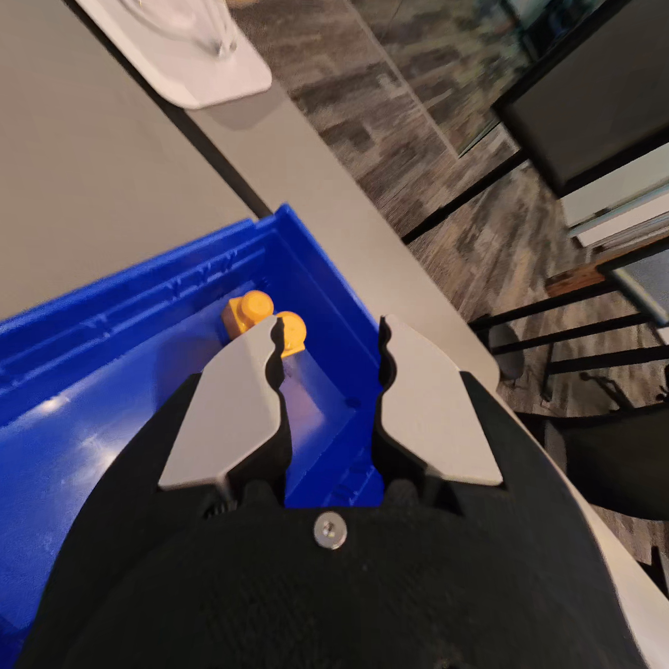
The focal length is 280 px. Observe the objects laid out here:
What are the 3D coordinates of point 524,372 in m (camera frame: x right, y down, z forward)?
(1.286, 0.258, 1.899)

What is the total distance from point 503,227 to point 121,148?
2.73 m

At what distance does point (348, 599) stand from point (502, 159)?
361.5 centimetres

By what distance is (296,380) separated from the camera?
0.946 ft

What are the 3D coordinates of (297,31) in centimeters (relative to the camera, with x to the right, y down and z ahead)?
(-21.3, -173.6, 161.0)

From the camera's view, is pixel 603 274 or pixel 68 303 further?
pixel 603 274

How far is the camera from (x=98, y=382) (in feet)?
0.69

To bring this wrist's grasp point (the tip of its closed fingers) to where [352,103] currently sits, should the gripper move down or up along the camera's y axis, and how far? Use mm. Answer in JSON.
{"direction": "up", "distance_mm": 1395}

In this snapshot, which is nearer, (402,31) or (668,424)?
(668,424)

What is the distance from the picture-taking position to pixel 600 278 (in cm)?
212.8

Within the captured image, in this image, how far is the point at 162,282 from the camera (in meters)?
0.18

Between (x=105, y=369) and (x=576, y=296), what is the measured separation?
2.542ft

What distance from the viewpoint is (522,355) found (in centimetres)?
179.1

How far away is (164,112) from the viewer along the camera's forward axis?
0.957 feet

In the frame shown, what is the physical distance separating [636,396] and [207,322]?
13.745ft

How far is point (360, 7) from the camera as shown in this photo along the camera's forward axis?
2084 mm

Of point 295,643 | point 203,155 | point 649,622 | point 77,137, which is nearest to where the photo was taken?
point 295,643

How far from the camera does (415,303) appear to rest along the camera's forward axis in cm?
41.8

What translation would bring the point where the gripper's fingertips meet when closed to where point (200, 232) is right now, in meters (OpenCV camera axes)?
(-0.132, -0.095, 0.134)

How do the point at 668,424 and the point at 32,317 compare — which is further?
the point at 668,424

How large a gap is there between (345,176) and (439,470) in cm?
43.3

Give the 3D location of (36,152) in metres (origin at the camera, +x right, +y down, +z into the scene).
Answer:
(-0.240, -0.147, 0.226)

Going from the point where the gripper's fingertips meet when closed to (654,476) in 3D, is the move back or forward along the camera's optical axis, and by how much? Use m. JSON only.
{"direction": "forward", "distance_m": 0.619}

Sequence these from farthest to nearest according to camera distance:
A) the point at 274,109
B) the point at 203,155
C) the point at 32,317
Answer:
the point at 274,109 > the point at 203,155 > the point at 32,317

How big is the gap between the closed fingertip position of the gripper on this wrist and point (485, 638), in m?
0.12

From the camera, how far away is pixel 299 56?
1561 millimetres

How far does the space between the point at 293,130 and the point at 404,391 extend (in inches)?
16.60
